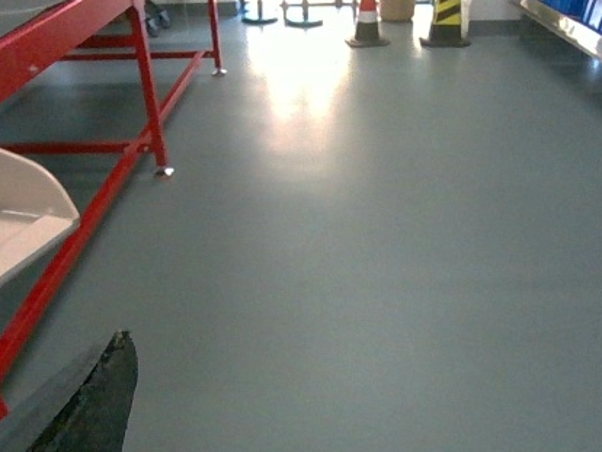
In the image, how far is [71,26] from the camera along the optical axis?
156.0 cm

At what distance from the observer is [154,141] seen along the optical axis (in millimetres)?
2436

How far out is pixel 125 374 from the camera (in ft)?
0.37

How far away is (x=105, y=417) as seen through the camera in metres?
0.09

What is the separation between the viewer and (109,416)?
0.09 m

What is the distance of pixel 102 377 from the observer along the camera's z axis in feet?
0.28

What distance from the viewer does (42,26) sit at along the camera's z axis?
1.40m
